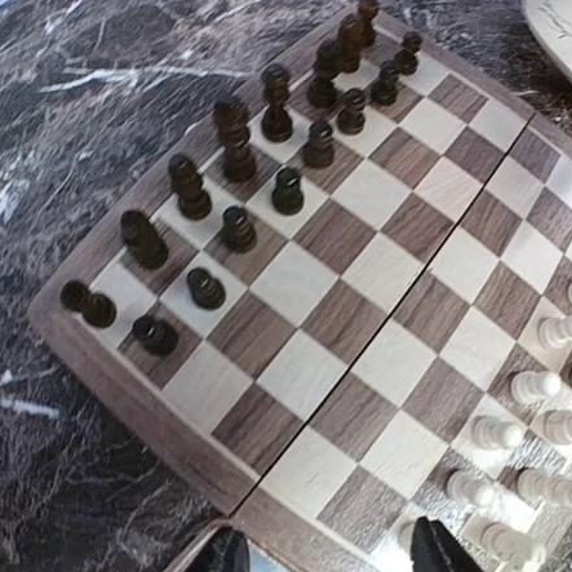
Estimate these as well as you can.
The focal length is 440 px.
how far ahead along the gripper direction is the white pawn @ (557,332)
Report lengths in meters. Just the number.
Answer:
0.111
If we only count the gripper's forward direction, how far is the board @ (313,403) from the fingertips, in meters? Just the number.
Answer:
0.095
You're trying to reach the white pawn @ (557,332). Move left or right?
Answer:
right
To get my fingers lined up with the board @ (313,403), which way and how far do I move sideways, in meters? Just the number. Positive means right.
Answer:
-0.006
